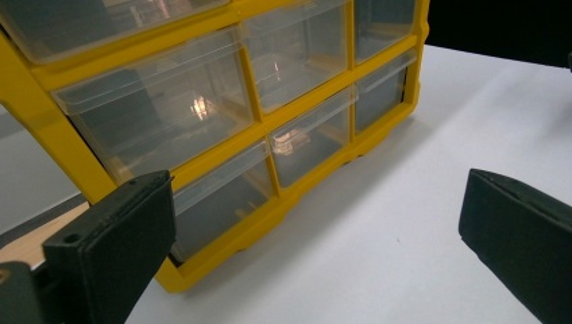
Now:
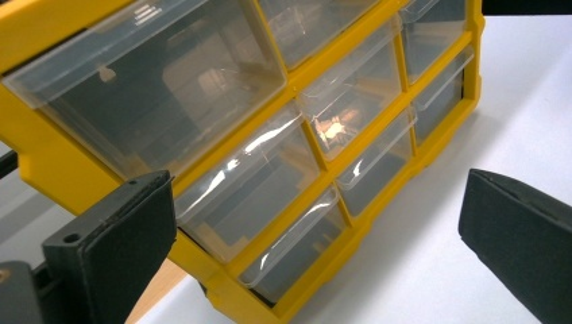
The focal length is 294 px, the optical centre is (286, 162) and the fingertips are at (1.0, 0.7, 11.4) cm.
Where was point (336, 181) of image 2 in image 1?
[269, 136]
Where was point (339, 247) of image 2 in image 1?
[261, 215]
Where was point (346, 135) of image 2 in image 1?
[287, 96]
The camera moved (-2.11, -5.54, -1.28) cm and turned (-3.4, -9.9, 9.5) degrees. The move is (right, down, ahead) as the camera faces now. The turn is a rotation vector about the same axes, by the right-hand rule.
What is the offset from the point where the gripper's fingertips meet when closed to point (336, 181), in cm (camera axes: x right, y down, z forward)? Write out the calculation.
In image 1: (269, 136)
Lens distortion: small
Corrected for the turn = (269, 136) rotated by (3.4, 9.9, -9.5) degrees = (314, 117)
Parallax in y = 117 - 181 = -64 px
Pixels from centre = 117 - 162 = -45 px
Depth = (focal length * move down - pixels from centre * move ahead) / parallax = (294 * (-5.54) - (-45) * (-1.28)) / (-64) = (-1628.76 - 57.6) / (-64) = -1686.36 / (-64) = 26.3 cm
Right of the camera = (x - centre x) * depth / focal length = (336 - 286) * 26.3 / 294 = 4.5 cm
Down from the camera = (y - centre y) * depth / focal length = (181 - 162) * 26.3 / 294 = 1.7 cm
Offset = (right, down, depth) - fingertips = (4.5, 1.7, 26.3) - (1.0, 0.7, 11.4) = (3.5, 1.0, 14.9) cm
If I closed now, would that point be between the fingertips? no
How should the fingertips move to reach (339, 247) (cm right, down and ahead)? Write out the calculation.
In image 1: (261, 215)
Lens distortion: small
Corrected for the turn = (261, 215) rotated by (3.4, 9.9, -9.5) degrees = (319, 196)
Parallax in y = 196 - 247 = -51 px
Pixels from centre = 196 - 162 = 34 px
Depth = (focal length * move down - pixels from centre * move ahead) / parallax = (294 * (-5.54) - 34 * (-1.28)) / (-51) = (-1628.76 - (-43.52)) / (-51) = -1585.24 / (-51) = 31.1 cm
Right of the camera = (x - centre x) * depth / focal length = (339 - 286) * 31.1 / 294 = 5.6 cm
Down from the camera = (y - centre y) * depth / focal length = (247 - 162) * 31.1 / 294 = 9.0 cm
Offset = (right, down, depth) - fingertips = (5.6, 9.0, 31.1) - (1.0, 0.7, 11.4) = (4.6, 8.3, 19.7) cm
If I closed now, would that point be between the fingertips? no
